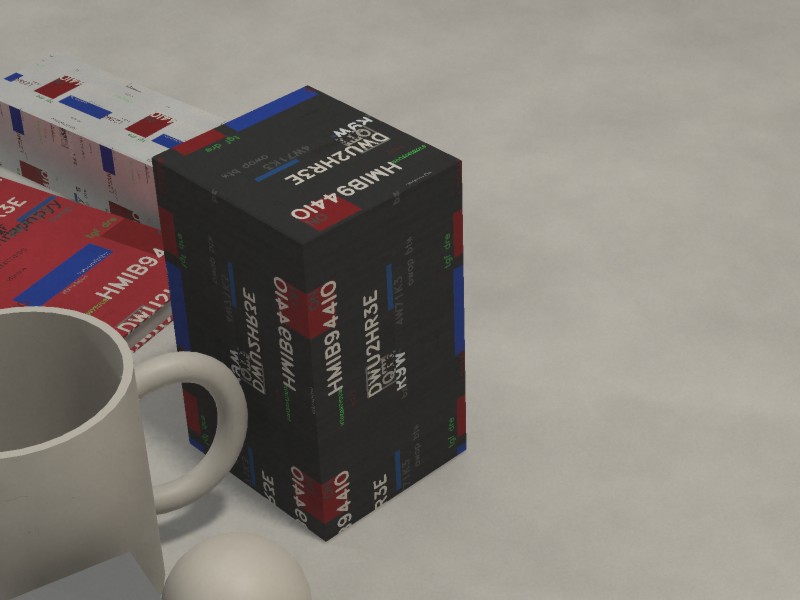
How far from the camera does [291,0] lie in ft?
3.101

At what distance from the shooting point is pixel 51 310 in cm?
55.9

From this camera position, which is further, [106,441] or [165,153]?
[165,153]

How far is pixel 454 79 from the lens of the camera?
0.864 metres

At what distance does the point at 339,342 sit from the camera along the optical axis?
0.554 metres

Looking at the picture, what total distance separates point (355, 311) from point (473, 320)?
5.88 inches

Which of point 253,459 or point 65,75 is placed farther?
point 65,75

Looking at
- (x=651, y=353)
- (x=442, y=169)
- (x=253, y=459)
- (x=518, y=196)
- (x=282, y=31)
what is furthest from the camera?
(x=282, y=31)

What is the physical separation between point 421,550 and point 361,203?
12.6 cm

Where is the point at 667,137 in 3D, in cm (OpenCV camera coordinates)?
(12.4, -7.6, 81.0)

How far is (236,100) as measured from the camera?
85.4 centimetres

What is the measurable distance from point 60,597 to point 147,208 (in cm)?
26.8

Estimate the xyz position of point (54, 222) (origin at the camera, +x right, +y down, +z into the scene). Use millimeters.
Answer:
(-148, -33, 746)

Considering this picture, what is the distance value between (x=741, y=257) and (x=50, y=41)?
15.52 inches

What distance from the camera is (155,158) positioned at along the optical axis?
567 millimetres

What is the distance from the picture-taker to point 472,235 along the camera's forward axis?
2.450ft

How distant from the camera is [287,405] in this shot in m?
0.571
